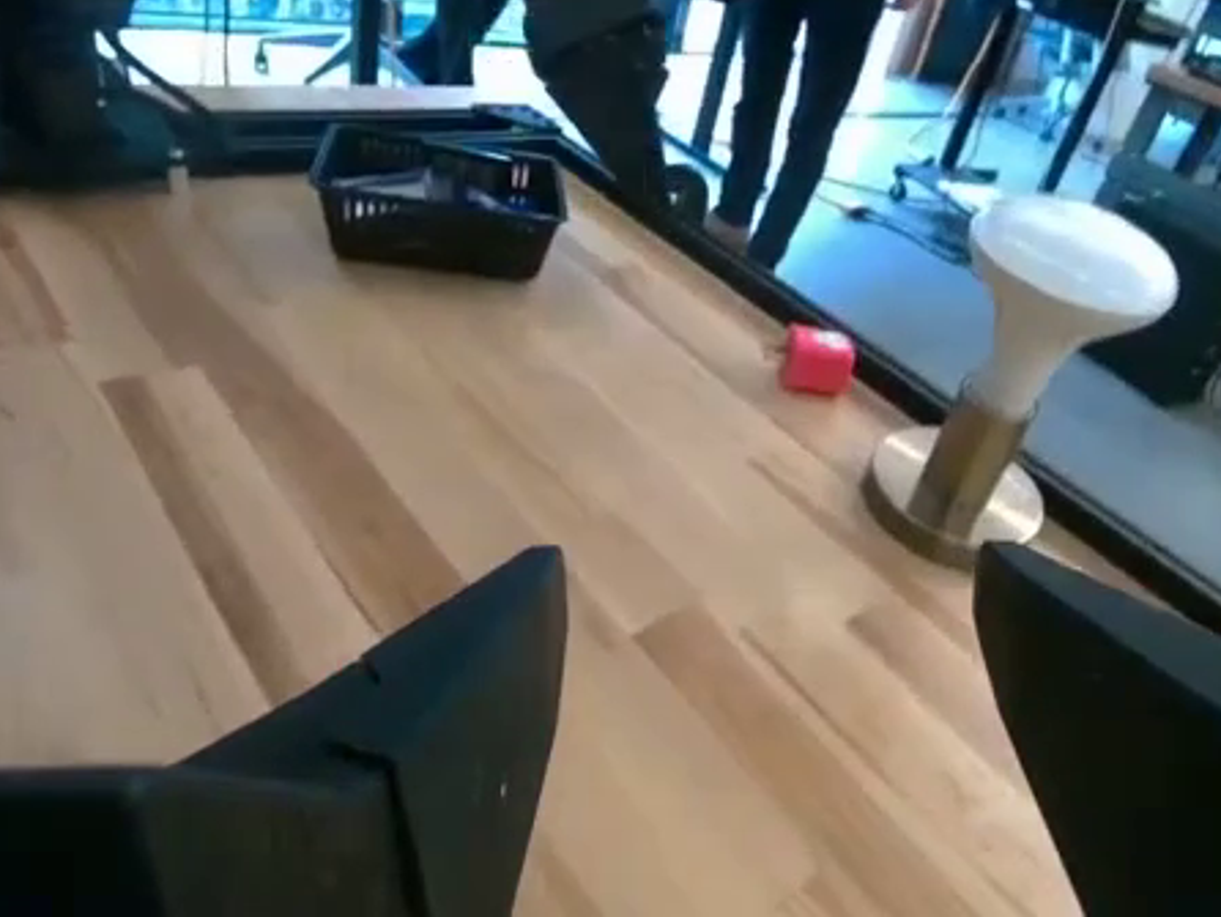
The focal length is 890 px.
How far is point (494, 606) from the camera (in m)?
0.085
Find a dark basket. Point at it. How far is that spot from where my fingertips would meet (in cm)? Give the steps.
Where the fingertips would meet: at (793, 577), depth ≈ 10.9 cm
Dark basket: at (442, 206), depth ≈ 55.4 cm
Ahead = object depth − fingertip depth = 55.4 − 10.9 = 44.5 cm
Right of the fingertips ≈ -17.6 cm
Down from the fingertips ≈ -15.5 cm
Distance = √(ahead² + right² + down²) = √(44.5² + (-17.6)² + (-15.5)²) = 50.3 cm
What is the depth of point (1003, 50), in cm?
338.8
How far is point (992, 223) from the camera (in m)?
0.404
